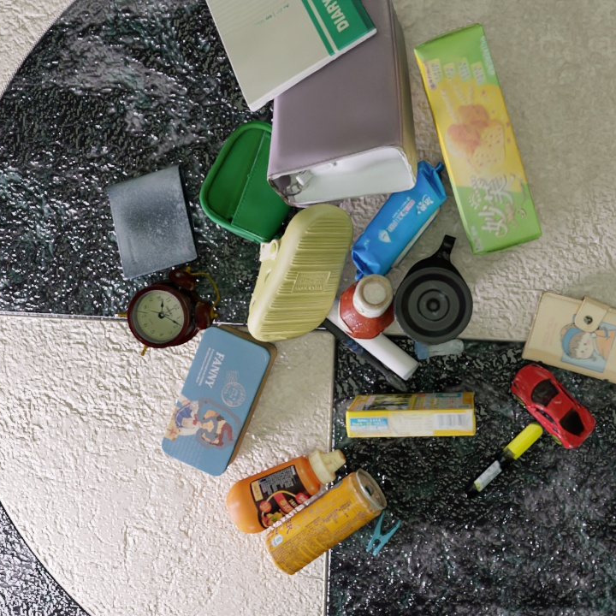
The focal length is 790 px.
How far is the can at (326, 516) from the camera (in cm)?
93.2
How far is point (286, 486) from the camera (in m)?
0.902
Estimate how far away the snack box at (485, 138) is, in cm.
80.6
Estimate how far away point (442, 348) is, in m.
0.893
